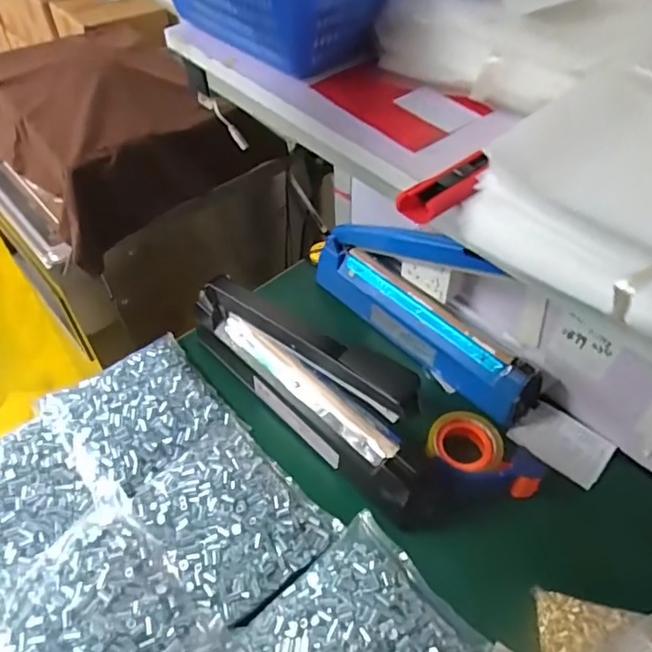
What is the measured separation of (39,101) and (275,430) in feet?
2.178

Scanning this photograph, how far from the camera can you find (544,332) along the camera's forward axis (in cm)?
75.5

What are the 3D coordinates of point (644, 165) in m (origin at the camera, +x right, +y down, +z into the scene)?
(0.212, -0.107, 0.373)

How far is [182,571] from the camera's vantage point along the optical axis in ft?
2.078

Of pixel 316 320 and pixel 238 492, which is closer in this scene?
pixel 238 492

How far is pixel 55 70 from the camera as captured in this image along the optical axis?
34.83 inches

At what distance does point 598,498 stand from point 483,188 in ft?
1.728

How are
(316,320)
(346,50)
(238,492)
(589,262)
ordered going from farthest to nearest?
1. (316,320)
2. (238,492)
3. (346,50)
4. (589,262)

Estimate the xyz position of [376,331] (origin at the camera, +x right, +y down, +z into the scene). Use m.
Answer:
(0.081, 0.009, 0.908)

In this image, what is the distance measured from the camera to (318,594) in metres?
0.623

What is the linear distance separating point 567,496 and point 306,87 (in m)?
0.593

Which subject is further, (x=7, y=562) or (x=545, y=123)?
(x=7, y=562)

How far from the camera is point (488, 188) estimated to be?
1.248ft

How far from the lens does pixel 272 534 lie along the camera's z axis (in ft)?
2.200

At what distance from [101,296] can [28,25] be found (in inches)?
29.91

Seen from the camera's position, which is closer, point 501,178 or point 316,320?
point 501,178

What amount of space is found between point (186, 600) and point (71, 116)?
30.21 inches

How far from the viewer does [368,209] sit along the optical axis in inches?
37.02

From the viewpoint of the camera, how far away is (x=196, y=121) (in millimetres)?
878

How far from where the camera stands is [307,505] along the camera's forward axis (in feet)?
2.350

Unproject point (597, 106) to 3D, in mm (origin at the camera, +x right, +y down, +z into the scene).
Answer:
(177, -143, 366)

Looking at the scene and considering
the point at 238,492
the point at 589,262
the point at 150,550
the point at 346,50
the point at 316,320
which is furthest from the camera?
the point at 316,320

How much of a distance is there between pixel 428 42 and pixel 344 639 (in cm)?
60.1
